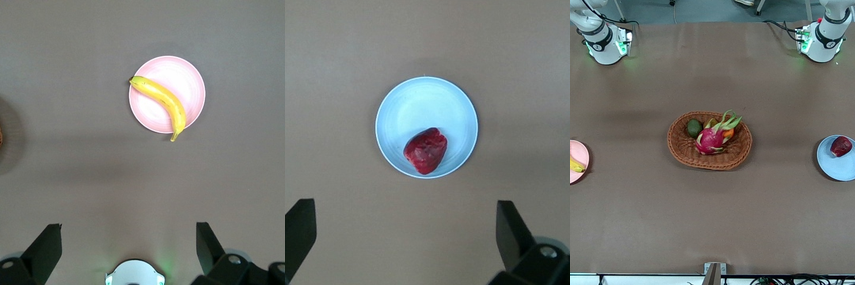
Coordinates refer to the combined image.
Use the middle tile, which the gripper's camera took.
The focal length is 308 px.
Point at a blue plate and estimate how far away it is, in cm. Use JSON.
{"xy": [442, 103], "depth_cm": 61.4}
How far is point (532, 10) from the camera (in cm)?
61.2
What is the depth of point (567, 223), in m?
0.622
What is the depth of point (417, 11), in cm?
61.5
